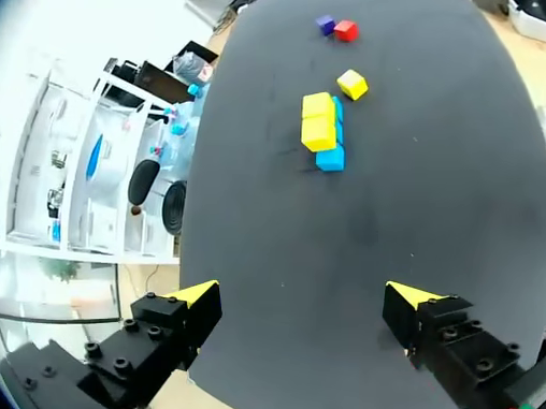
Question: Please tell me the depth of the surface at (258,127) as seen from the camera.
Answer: 40.4 cm

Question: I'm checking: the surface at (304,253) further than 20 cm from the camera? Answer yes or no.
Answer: Yes

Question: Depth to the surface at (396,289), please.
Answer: 8.6 cm

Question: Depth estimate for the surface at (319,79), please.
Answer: 34.9 cm

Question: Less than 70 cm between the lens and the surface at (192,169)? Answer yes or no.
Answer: Yes

